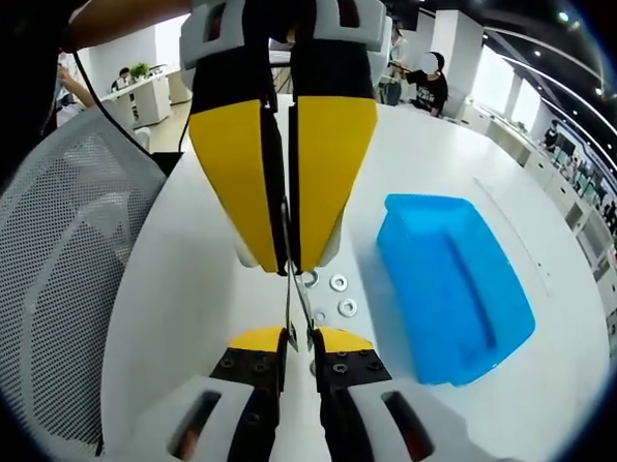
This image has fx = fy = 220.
**depth from camera for the surface at (x=311, y=370)
Measure in cm.**
13.1

**How far is the surface at (x=224, y=336) from where the picture was taken (cm)?**
14.1

**Does the surface at (x=386, y=84) appear closer to the camera than the surface at (x=368, y=291) in this picture? Answer yes or no.**
no

**The surface at (x=170, y=127) vs the surface at (x=127, y=228): is the first one farther from the camera? Answer yes or no.**
yes

**From this vantage point, how far off is the surface at (x=414, y=231) (cm)?**
21.9

**Distance of the surface at (x=224, y=336) relative to the surface at (x=311, y=370) (cm)?**
6.8

**Can you estimate how far the surface at (x=414, y=231) is from the surface at (x=170, y=127) (cm)?**
302.5

